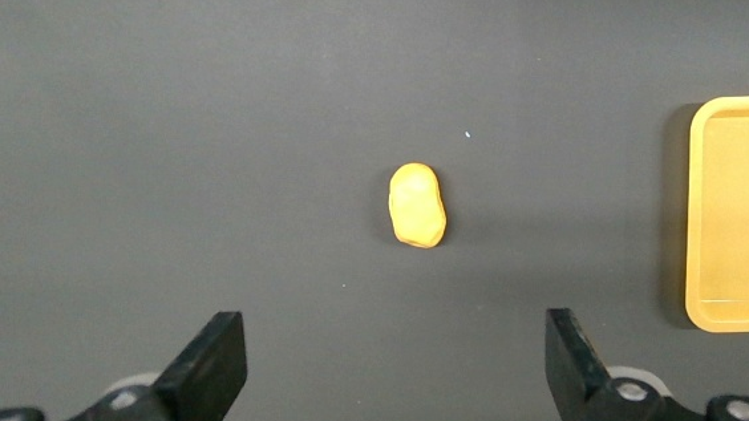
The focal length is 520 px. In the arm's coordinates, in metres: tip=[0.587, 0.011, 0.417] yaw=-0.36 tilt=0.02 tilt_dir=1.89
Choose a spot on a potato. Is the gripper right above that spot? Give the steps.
Potato: pixel (417, 205)
Where the gripper would land: (425, 181)
Error right in the picture ≈ -0.009 m
Error up in the picture ≈ -0.025 m
Picture right, in the arm's axes = (cos(yaw), sin(yaw)) = (cos(-0.36), sin(-0.36)) = (0.936, -0.352)
Picture up, in the arm's axes = (-sin(yaw), cos(yaw)) = (0.352, 0.936)
Move = error right * picture right + error up * picture up = -0.009 * (0.936, -0.352) + (-0.025) * (0.352, 0.936) = (-0.017, -0.020) m
Target = tip + move = (0.587, 0.011) + (-0.017, -0.020) = (0.570, -0.009) m
Length of the move = sqrt((-0.017)^2 + (-0.020)^2) = 0.026 m
Lined up (within 0.02 m)? 0.026 >= 0.02, so no
